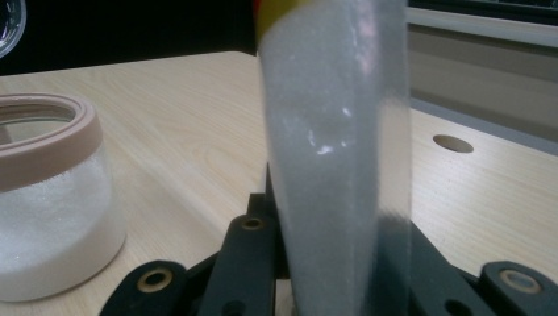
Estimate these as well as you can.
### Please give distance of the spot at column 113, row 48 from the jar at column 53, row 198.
24.0 in.

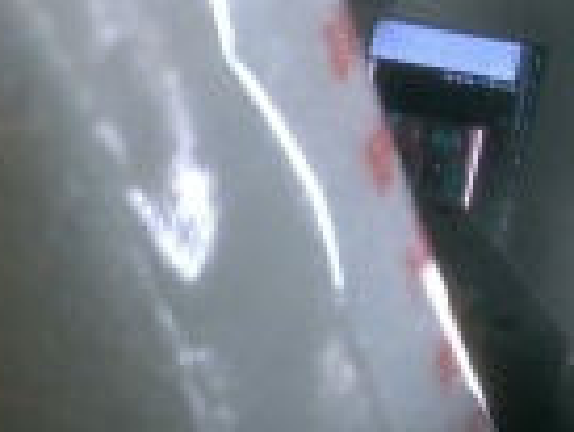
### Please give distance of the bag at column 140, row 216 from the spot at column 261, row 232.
0.3 in.

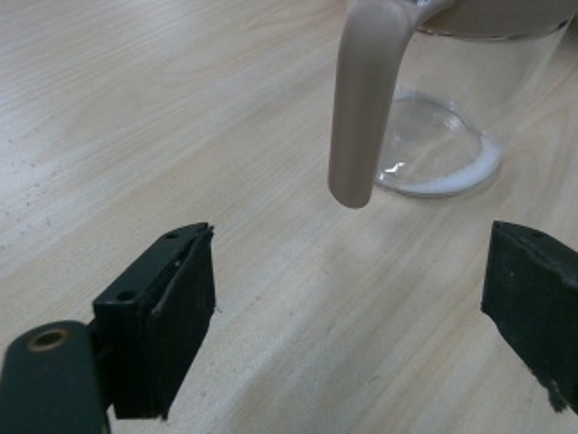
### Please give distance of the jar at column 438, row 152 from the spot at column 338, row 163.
2.0 in.

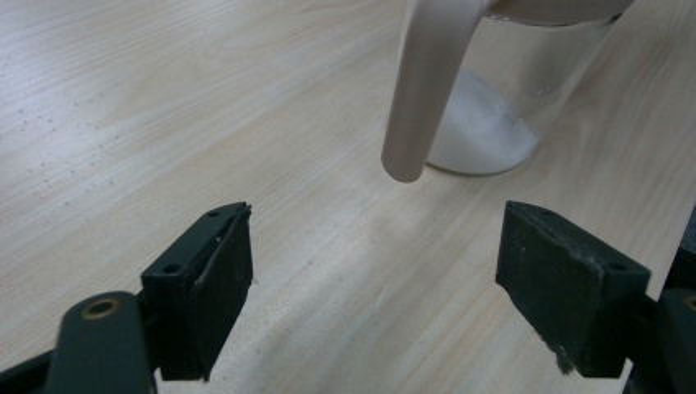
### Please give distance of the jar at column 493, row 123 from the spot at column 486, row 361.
3.7 in.

